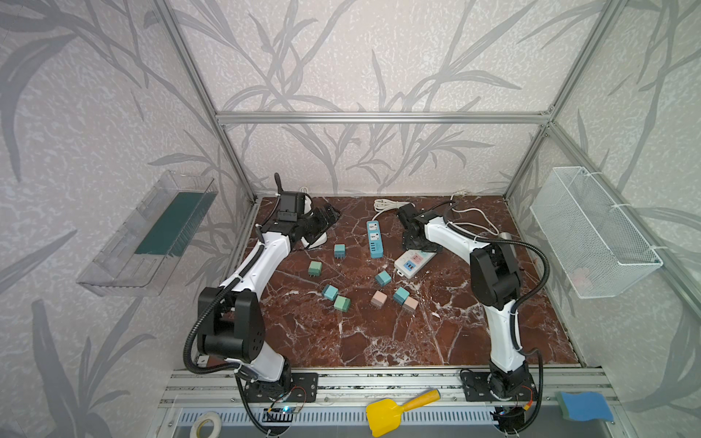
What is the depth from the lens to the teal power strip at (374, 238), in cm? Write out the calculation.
Physical size ≈ 16.7 cm
Opposite edges: (371, 219), (377, 258)
Apparent size = √((377 − 371)² + (258 − 219)²) = 39 px
Focal length ≈ 270 px
Depth = focal length × physical size ÷ apparent size = 270 × 16.7 ÷ 39 = 115.6 cm
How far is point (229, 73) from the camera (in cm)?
86.8
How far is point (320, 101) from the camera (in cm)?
94.4
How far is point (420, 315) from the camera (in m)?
0.894
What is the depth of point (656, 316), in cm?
64.4
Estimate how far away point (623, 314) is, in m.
0.726
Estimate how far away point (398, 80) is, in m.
0.896
